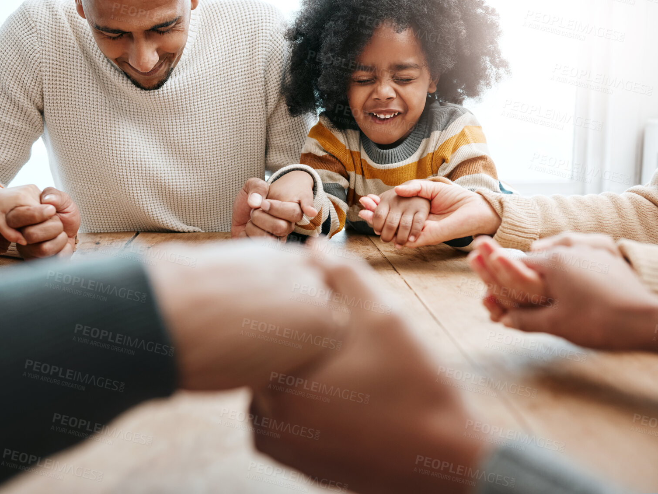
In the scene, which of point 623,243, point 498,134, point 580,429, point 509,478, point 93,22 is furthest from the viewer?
point 498,134

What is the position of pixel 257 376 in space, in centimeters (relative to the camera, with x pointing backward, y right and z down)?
(-29, -4, 7)

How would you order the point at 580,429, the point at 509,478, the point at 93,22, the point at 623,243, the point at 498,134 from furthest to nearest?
the point at 498,134 → the point at 93,22 → the point at 623,243 → the point at 580,429 → the point at 509,478

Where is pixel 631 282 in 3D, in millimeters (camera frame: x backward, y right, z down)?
(-398, 229, 26)

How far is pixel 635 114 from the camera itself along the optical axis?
203 centimetres

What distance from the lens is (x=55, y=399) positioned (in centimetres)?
24

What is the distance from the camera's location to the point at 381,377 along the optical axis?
302mm

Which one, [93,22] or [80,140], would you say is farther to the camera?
[80,140]

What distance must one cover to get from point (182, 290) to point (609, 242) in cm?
35

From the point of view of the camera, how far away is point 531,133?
2141mm

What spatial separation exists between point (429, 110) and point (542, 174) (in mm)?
1422

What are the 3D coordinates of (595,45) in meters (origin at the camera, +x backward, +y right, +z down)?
(-2.03, 1.03, -0.78)

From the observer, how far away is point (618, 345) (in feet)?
1.25

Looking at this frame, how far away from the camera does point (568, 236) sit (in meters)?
0.45

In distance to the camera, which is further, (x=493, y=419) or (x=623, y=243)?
(x=623, y=243)

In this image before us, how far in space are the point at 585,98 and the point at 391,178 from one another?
1483 mm

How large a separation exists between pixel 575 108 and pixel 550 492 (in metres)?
2.18

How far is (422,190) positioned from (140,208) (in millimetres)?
604

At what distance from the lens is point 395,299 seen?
1.89ft

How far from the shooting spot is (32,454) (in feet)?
0.79

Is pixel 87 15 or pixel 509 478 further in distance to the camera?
pixel 87 15

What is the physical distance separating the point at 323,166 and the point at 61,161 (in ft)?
1.84

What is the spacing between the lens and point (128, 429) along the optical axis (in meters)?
0.27
